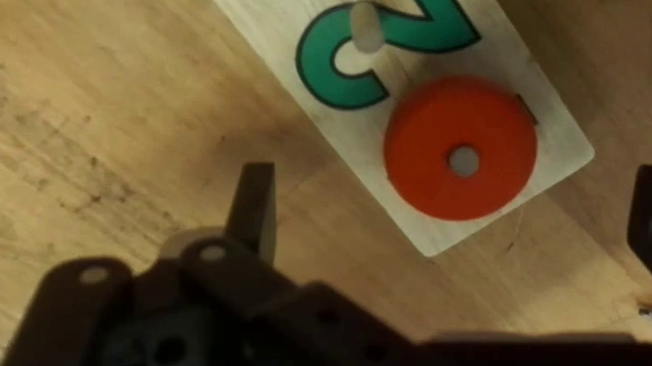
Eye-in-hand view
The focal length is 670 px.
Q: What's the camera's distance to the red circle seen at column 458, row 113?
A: 16 centimeters.
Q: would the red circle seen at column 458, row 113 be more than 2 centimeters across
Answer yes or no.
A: yes
